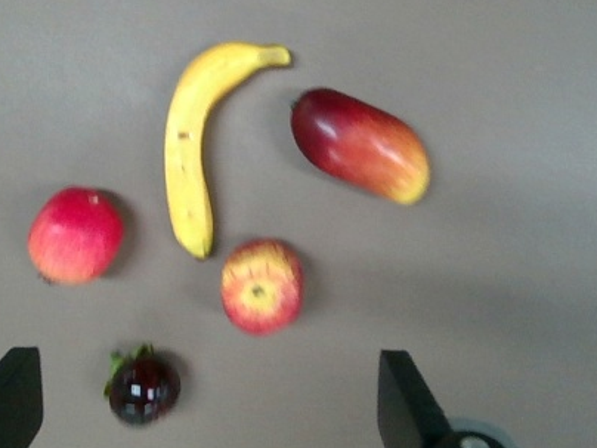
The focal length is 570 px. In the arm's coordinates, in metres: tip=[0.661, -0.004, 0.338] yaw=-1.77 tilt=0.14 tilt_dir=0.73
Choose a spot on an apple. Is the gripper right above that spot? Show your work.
Apple: pixel (262, 287)
Going straight down, the gripper lands at: (278, 231)
Gap right in the image ≈ -0.009 m
Gap up in the image ≈ -0.036 m
Image right, in the arm's axes = (cos(yaw), sin(yaw)) = (cos(-1.77), sin(-1.77)) = (-0.198, -0.980)
Image up, in the arm's axes = (-sin(yaw), cos(yaw)) = (0.980, -0.198)
Move = gap right * image right + gap up * image up = -0.009 * (-0.198, -0.980) + (-0.036) * (0.980, -0.198) = (-0.033, 0.016) m
New position = tip + move = (0.661, -0.004) + (-0.033, 0.016) = (0.628, 0.012) m
Distance to move = sqrt((-0.033)^2 + 0.016^2) = 0.037 m
Lined up (within 0.02 m)? 0.037 >= 0.02, so no
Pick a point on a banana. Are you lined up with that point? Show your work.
Banana: pixel (188, 150)
Going straight down, the gripper lands at: (278, 231)
Gap right in the image ≈ -0.071 m
Gap up in the image ≈ 0.072 m
Image right, in the arm's axes = (cos(yaw), sin(yaw)) = (cos(-1.77), sin(-1.77)) = (-0.198, -0.980)
Image up, in the arm's axes = (-sin(yaw), cos(yaw)) = (0.980, -0.198)
Move = gap right * image right + gap up * image up = -0.071 * (-0.198, -0.980) + 0.072 * (0.980, -0.198) = (0.085, 0.055) m
New position = tip + move = (0.661, -0.004) + (0.085, 0.055) = (0.746, 0.051) m
Distance to move = sqrt(0.085^2 + 0.055^2) = 0.101 m
Lined up (within 0.02 m)? 0.101 >= 0.02, so no
